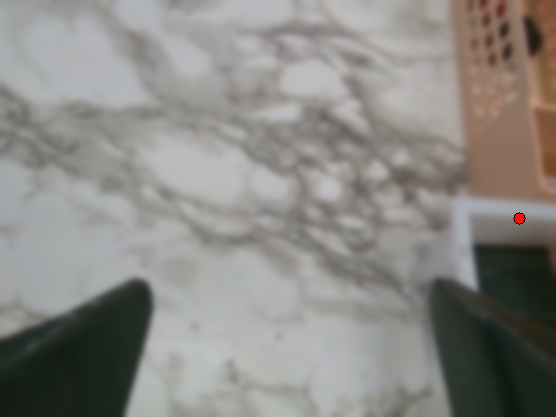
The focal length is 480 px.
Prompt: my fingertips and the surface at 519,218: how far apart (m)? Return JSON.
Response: {"result_m": 0.209}

